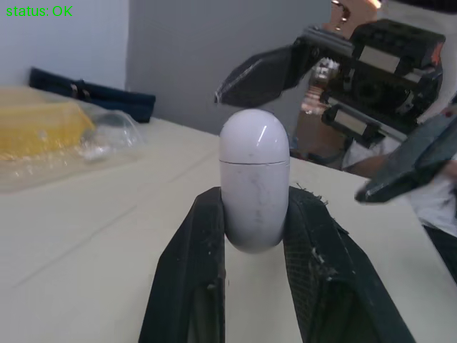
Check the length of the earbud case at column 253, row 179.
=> Around 0.042 metres
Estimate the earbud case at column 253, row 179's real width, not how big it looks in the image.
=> Around 0.019 metres
